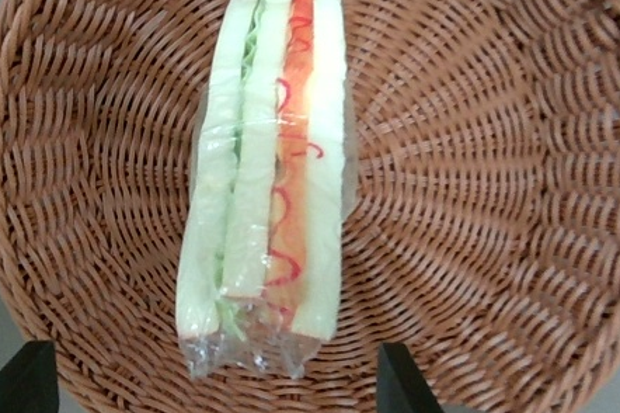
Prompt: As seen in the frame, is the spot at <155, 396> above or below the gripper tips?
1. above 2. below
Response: 2

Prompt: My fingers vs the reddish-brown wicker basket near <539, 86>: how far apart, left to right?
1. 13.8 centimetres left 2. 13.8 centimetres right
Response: 2

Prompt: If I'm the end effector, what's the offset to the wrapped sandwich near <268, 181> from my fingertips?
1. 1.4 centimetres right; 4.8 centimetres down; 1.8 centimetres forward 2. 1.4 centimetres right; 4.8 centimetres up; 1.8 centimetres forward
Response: 2

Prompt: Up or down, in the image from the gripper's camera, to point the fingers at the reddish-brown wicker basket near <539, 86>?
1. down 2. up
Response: 2

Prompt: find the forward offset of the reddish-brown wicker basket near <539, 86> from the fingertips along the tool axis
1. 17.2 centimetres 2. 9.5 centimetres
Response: 2

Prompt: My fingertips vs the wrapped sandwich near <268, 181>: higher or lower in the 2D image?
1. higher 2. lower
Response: 2

